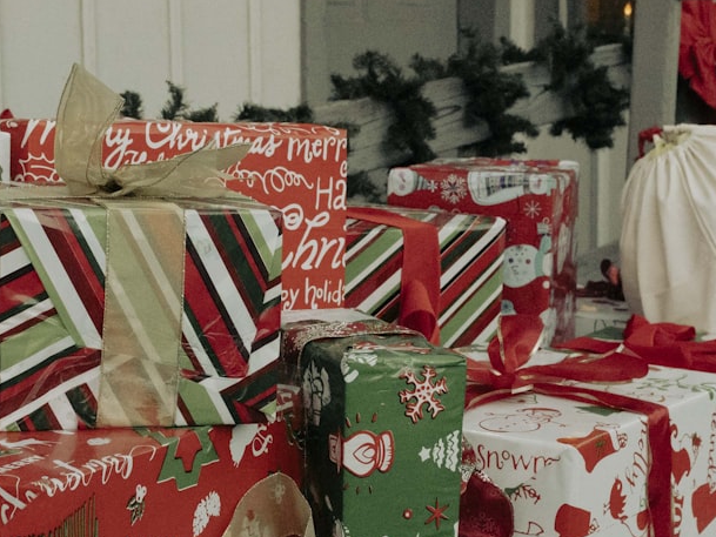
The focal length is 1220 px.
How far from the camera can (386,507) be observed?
938 millimetres

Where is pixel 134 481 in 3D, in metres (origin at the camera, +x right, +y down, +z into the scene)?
(-0.16, 0.15, 0.85)

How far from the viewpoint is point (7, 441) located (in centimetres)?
86

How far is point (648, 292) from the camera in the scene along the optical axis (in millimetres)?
1631

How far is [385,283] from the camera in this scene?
1.33 meters

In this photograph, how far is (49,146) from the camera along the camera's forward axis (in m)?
1.12

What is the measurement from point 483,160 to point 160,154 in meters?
0.69

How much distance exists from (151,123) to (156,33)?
1.05 metres

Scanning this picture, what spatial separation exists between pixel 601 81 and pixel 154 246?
1815 millimetres

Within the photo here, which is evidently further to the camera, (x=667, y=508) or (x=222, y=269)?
(x=667, y=508)

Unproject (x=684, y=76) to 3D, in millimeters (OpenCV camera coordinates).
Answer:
(638, -375, 2445)

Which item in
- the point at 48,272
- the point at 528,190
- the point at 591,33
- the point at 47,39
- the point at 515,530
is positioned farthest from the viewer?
the point at 591,33

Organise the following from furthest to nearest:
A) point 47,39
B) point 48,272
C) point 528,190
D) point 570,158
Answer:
1. point 570,158
2. point 47,39
3. point 528,190
4. point 48,272

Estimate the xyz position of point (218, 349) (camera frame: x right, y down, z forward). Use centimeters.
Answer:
(-11, 6, 92)

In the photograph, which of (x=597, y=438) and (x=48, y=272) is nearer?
(x=48, y=272)

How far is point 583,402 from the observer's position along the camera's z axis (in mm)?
1146

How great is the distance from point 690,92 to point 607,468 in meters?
1.57

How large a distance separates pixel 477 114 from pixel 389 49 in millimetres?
879

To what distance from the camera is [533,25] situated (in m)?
3.69

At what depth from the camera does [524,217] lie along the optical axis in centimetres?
149

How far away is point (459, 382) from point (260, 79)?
5.13ft

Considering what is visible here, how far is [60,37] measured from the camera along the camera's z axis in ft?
6.36
